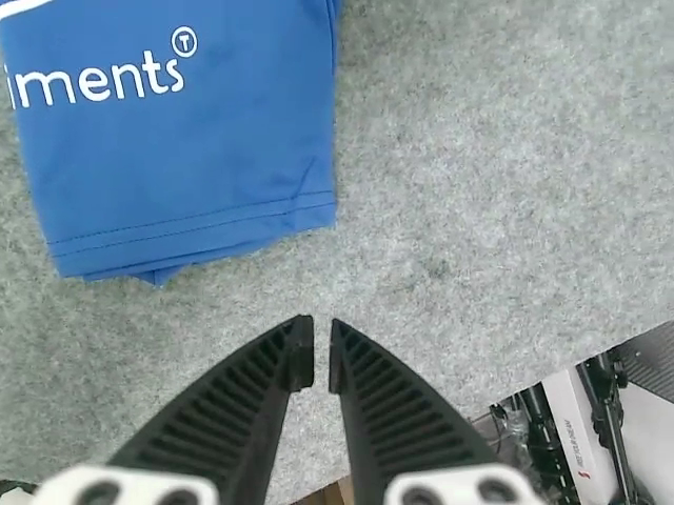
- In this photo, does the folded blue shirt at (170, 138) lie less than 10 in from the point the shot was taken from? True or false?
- true
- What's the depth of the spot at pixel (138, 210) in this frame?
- 8.6 in
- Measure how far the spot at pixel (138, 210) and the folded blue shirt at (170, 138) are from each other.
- 1.4 in
